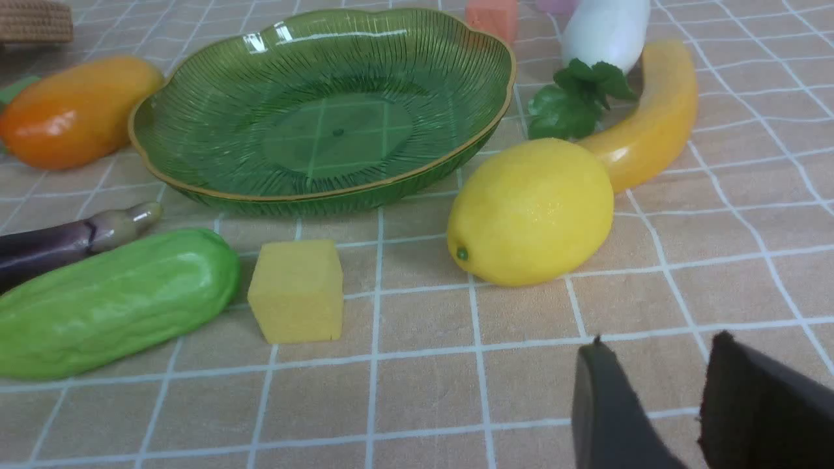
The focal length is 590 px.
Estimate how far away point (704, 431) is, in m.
0.110
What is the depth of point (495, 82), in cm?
40.0
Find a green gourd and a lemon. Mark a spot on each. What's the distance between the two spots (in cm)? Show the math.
Green gourd: pixel (114, 303), depth ≈ 26.2 cm
Lemon: pixel (531, 217), depth ≈ 25.2 cm
Difference across the image ≈ 18.6 cm
Depth difference = 26.2 - 25.2 = 1.0 cm
Straight-line distance = sqrt(difference across the image^2 + depth difference^2) = sqrt(18.6^2 + 1.0^2) = 18.6 cm
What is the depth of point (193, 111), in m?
0.422
